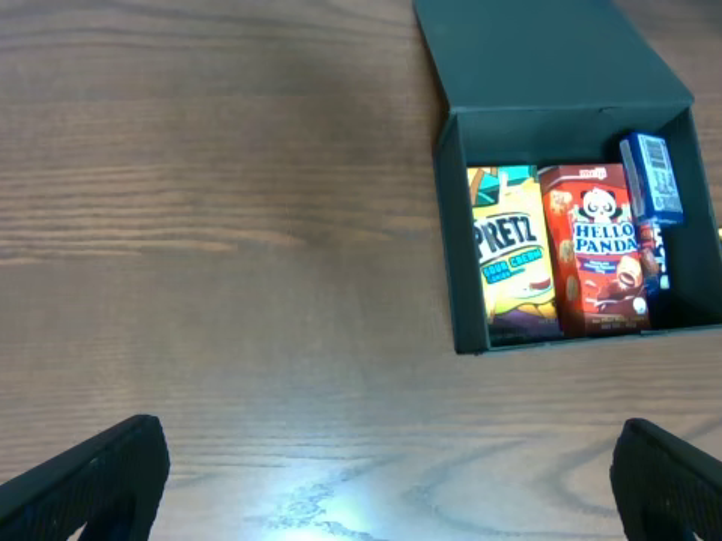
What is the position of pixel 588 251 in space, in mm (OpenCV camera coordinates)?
(182, -15, 380)

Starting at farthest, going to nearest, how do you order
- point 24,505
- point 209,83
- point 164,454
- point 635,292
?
point 209,83 > point 635,292 > point 164,454 > point 24,505

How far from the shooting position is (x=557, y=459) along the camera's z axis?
400 mm

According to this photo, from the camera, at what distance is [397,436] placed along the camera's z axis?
15.70 inches

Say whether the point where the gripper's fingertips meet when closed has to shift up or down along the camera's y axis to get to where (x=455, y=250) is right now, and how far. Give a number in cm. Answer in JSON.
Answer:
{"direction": "up", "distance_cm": 5.1}

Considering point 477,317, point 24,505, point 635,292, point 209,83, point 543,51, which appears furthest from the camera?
point 209,83

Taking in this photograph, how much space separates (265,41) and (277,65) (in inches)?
1.07

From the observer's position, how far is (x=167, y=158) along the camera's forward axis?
1.425 feet

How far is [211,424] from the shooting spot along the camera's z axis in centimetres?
39.6

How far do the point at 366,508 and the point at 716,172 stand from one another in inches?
17.72

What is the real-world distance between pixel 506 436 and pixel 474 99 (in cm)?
27.4

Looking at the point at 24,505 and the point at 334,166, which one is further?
the point at 334,166

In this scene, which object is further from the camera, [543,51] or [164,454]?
[543,51]

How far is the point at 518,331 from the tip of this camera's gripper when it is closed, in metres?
0.316

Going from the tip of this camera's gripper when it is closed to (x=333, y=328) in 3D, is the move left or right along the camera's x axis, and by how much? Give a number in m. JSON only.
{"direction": "left", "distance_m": 0.027}

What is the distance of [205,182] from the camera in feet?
1.417

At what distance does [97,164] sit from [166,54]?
0.389ft

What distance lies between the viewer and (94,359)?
401 mm

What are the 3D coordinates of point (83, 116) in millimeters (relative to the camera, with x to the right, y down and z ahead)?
(-243, -135, 439)

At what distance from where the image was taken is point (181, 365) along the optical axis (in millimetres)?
403

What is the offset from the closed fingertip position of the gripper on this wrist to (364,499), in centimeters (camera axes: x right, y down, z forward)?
(-0.1, 15.0, 29.4)

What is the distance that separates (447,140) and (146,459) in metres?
0.353

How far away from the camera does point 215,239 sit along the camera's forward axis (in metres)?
0.423

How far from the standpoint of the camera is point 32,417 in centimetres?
39.2

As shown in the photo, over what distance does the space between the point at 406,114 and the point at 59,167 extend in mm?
307

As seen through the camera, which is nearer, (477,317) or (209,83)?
(477,317)

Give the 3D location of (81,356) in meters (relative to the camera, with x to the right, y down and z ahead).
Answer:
(-0.224, 0.070, 0.402)
